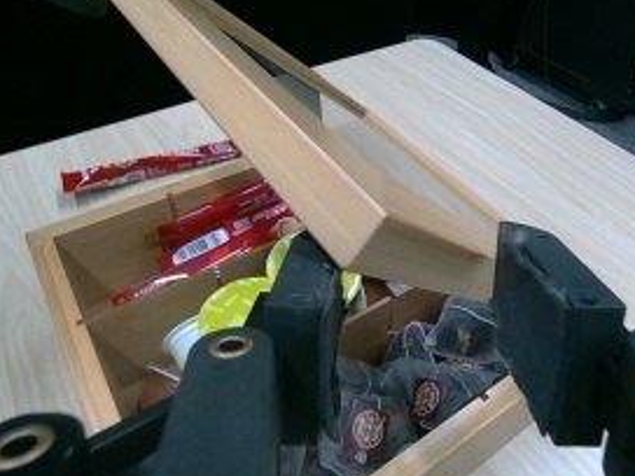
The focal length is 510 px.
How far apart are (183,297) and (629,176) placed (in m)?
0.421

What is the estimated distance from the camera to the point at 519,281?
0.081m

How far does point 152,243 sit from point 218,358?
0.947 feet

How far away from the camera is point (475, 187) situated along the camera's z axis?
0.443 m

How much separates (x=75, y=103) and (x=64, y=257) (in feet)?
3.198

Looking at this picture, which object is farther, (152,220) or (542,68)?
(542,68)

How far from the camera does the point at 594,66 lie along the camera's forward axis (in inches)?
62.00

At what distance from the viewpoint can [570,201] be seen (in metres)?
0.431

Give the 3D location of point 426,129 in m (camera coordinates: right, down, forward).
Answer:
(0.111, -0.111, 0.507)

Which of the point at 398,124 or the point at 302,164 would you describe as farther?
the point at 398,124

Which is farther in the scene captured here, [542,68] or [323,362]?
[542,68]

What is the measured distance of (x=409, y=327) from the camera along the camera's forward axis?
0.896 feet

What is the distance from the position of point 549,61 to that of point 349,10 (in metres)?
0.762

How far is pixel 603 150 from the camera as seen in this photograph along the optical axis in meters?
0.486

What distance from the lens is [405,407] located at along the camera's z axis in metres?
0.245

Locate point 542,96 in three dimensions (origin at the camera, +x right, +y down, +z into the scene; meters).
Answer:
(0.803, -0.504, 1.720)

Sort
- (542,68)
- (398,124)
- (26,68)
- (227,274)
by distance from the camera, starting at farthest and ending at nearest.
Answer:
1. (542,68)
2. (26,68)
3. (398,124)
4. (227,274)

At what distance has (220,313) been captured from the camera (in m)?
0.254

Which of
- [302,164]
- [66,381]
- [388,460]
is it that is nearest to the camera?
[302,164]

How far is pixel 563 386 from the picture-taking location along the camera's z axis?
2.75 inches

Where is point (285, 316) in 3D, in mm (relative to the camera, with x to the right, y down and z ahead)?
(-4, 11, 72)

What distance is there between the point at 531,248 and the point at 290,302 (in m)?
0.041

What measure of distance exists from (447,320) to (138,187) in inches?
11.63
